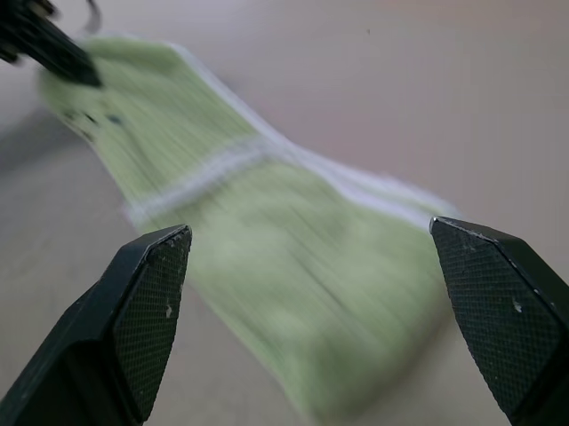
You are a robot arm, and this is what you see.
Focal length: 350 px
1. What depth would a depth sensor at the camera report for the spot at <553, 394>? Reply in plain English.
Approximately 0.06 metres.
2. What depth would a depth sensor at the camera report for the spot at <56, 71>? Reply in plain English.
Approximately 0.27 metres.
3. What depth would a depth sensor at the camera report for the spot at <133, 316>? Reply in plain English.
Approximately 0.06 metres.
